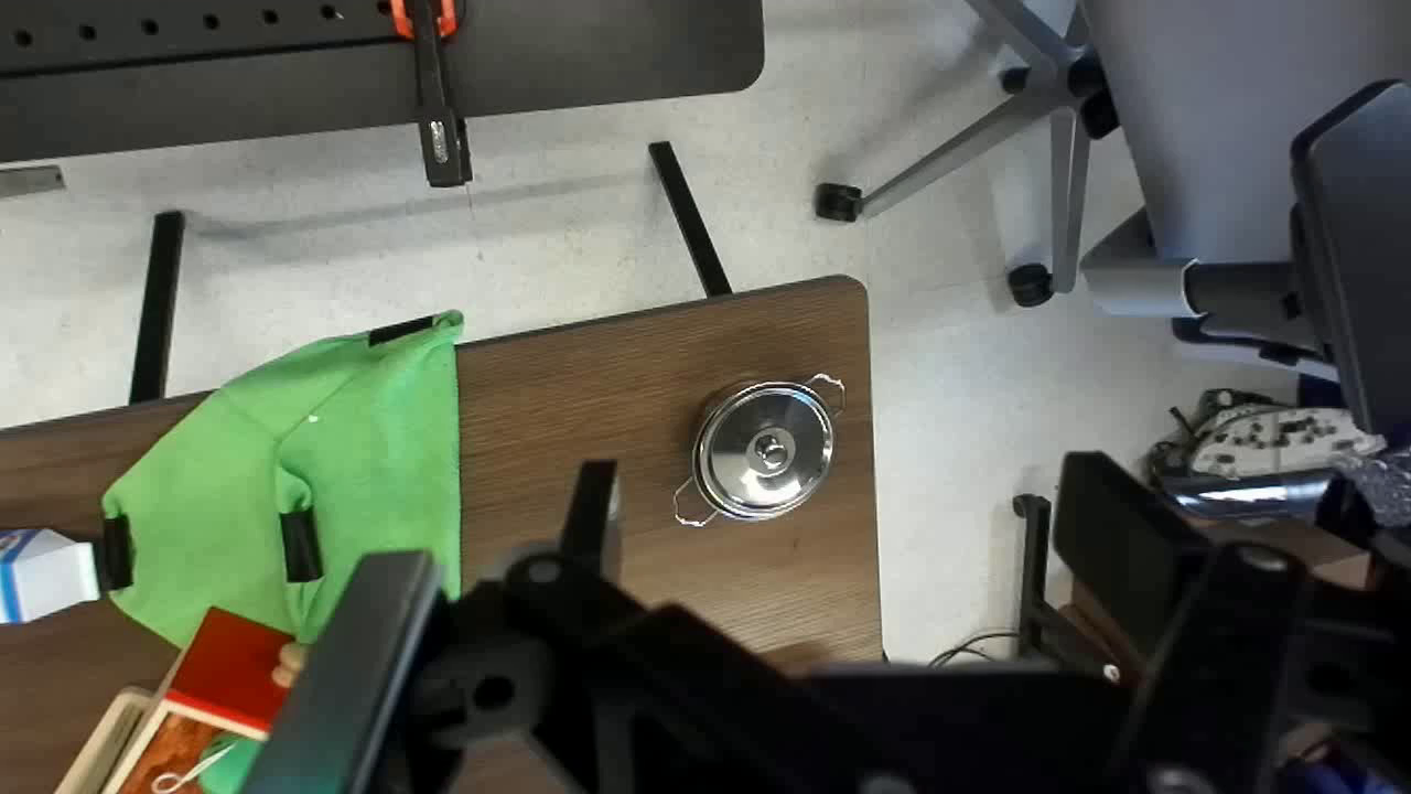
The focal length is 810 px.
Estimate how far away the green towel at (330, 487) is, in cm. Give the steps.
Real size ≈ 19.4 cm
Opposite edges: (130, 532), (457, 460)
Apparent size = √((457 - 130)² + (532 - 460)²) = 335 px
Depth = focal length × real size / apparent size = 810 × 19.4 / 335 = 46.9 cm
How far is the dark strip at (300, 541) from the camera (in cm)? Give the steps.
Real size ≈ 4.5 cm
Opposite edges: (297, 512), (305, 581)
Apparent size = √((305 - 297)² + (581 - 512)²) = 69 px
Depth = focal length × real size / apparent size = 810 × 4.5 / 69 = 52.8 cm
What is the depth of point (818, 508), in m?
0.60
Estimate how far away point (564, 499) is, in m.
0.54
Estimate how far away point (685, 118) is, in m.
1.12
